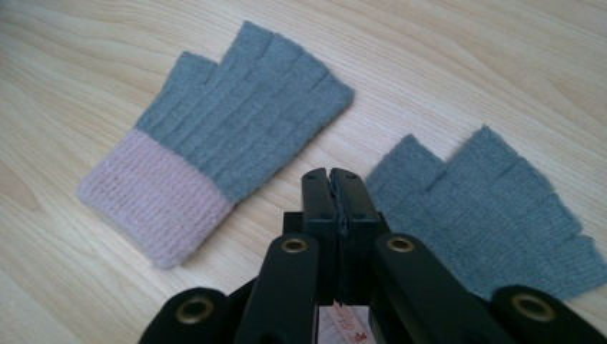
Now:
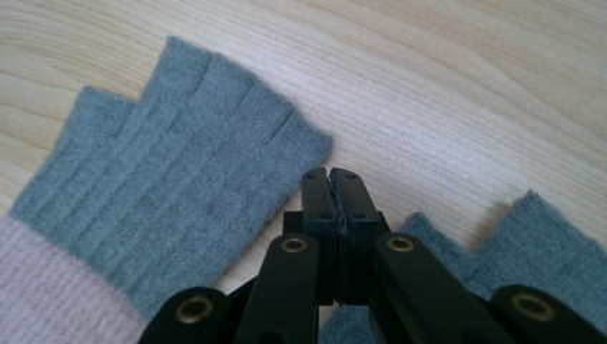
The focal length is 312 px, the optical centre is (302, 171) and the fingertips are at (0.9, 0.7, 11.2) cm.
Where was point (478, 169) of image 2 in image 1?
[452, 116]
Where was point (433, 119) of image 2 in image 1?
[423, 83]
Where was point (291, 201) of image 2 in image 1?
[324, 130]
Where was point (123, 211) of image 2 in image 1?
[211, 128]
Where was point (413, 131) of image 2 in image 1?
[409, 90]
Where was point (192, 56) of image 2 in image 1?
[260, 34]
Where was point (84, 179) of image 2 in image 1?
[184, 109]
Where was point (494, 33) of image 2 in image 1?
[468, 30]
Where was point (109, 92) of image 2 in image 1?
[201, 55]
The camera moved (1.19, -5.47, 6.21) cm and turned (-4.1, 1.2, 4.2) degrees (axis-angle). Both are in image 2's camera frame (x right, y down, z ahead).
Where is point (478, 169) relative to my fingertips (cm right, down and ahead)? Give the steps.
Match in image 1: (452, 116)
Lens distortion: small
Corrected for the turn = (452, 116) rotated by (4.1, -1.2, -4.2) degrees = (441, 83)
Disparity in y = 83 - 169 = -86 px
Pixels from centre = 83 - 171 = -88 px
Depth = (focal length · move down - pixels from centre · move ahead) / disparity = (312 · (-5.47) - (-88) · 6.21) / (-86) = (-1706.64 - (-546.48)) / (-86) = -1160.16 / (-86) = 13.5 cm
Right of the camera = (x - centre x) · depth / focal length = (478 - 302) · 13.5 / 312 = 7.6 cm
Down from the camera = (y - centre y) · depth / focal length = (169 - 171) · 13.5 / 312 = -0.1 cm
Offset = (right, down, depth) - fingertips = (7.6, -0.1, 13.5) - (0.9, 0.7, 11.2) = (6.7, -0.8, 2.3) cm
Between the fingers? no
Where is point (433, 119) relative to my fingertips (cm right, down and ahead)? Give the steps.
Match in image 1: (423, 83)
Lens distortion: small
Corrected for the turn = (423, 83) rotated by (4.1, -1.2, -4.2) degrees = (411, 51)
Disparity in y = 51 - 119 = -68 px
Pixels from centre = 51 - 171 = -120 px
Depth = (focal length · move down - pixels from centre · move ahead) / disparity = (312 · (-5.47) - (-120) · 6.21) / (-68) = (-1706.64 - (-745.2)) / (-68) = -961.44 / (-68) = 14.1 cm
Right of the camera = (x - centre x) · depth / focal length = (433 - 302) · 14.1 / 312 = 5.9 cm
Down from the camera = (y - centre y) · depth / focal length = (119 - 171) · 14.1 / 312 = -2.3 cm
Offset = (right, down, depth) - fingertips = (5.9, -2.3, 14.1) - (0.9, 0.7, 11.2) = (5.0, -3.0, 2.9) cm
Between the fingers? no
